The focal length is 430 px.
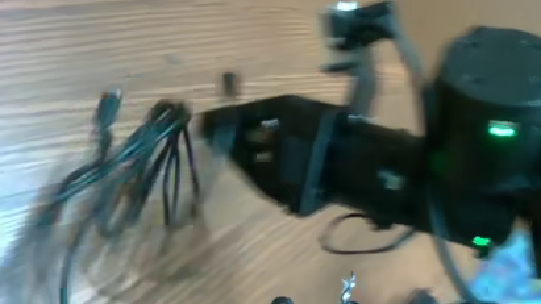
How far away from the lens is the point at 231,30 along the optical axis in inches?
23.12

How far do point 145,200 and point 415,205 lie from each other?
10.39 inches

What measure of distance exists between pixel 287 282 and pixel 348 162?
259 millimetres

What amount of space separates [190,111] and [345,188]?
28.0cm

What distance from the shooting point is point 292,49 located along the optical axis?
66.1 cm

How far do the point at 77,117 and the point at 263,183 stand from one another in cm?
22.3

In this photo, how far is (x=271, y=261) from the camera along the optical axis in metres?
0.466

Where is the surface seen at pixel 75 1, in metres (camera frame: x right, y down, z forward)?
(-0.193, -0.150, 0.457)

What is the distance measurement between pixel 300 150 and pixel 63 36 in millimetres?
302

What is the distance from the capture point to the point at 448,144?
19.4cm

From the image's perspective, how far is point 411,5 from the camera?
91.9cm

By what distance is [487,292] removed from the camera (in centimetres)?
76.4

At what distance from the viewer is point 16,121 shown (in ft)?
1.220

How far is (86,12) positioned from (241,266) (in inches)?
11.86

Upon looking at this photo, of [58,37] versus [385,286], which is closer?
[58,37]

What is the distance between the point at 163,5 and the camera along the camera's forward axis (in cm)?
53.1

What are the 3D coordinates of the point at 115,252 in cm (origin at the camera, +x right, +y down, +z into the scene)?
(-12.9, 8.4, 37.3)

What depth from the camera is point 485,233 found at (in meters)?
0.218

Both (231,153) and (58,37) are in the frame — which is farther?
(58,37)

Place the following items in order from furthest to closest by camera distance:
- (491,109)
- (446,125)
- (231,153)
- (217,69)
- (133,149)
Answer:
(217,69)
(133,149)
(231,153)
(446,125)
(491,109)

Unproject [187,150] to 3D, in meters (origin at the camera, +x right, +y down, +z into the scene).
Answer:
(-0.085, -0.001, 0.462)

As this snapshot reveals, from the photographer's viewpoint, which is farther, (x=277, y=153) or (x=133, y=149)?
(x=133, y=149)

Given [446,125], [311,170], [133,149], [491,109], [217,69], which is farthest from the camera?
[217,69]
